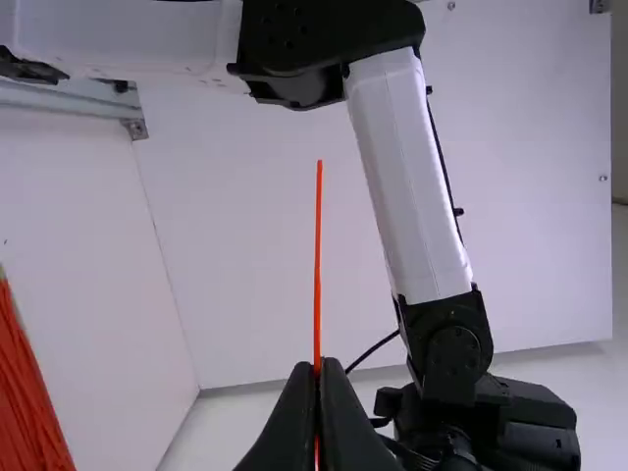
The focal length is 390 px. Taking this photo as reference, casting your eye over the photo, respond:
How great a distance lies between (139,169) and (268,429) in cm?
87.2

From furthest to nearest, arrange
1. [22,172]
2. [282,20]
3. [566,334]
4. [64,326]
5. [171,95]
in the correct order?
[566,334], [171,95], [64,326], [22,172], [282,20]

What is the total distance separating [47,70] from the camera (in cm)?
32.2

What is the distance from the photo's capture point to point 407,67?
0.261 m

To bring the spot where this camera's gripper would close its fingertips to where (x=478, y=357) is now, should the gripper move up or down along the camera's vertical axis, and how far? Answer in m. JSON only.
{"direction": "down", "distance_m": 0.045}

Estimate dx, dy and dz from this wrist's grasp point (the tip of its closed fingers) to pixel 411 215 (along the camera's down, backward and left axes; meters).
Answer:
(-0.052, -0.176, -0.067)

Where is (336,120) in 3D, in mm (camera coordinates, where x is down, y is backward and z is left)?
(-246, -791, -43)

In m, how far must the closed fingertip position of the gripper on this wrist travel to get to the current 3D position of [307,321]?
0.820

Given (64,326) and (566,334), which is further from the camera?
(566,334)

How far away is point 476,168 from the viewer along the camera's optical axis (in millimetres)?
798

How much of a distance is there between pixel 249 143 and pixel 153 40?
0.532m

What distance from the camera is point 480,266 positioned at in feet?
2.781

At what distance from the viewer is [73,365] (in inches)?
22.10

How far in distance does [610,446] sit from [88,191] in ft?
3.219

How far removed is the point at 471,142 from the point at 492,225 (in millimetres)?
182

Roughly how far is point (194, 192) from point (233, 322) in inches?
12.31

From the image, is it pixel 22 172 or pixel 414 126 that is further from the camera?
pixel 22 172

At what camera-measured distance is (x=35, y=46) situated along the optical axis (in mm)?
288

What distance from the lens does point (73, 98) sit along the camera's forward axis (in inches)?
23.38

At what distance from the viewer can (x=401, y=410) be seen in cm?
29.8

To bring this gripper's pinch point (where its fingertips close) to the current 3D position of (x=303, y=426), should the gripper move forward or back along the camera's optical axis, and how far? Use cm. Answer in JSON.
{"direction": "back", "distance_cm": 3.2}

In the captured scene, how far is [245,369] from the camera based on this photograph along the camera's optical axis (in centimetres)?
93.8

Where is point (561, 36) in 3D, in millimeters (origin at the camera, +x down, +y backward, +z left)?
(-394, -739, -478)

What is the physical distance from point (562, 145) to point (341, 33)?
2.373 feet

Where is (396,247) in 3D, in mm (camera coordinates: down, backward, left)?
(5, -275, -58)

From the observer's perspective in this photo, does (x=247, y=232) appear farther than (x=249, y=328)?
No

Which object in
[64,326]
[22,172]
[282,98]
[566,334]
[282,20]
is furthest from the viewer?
[566,334]
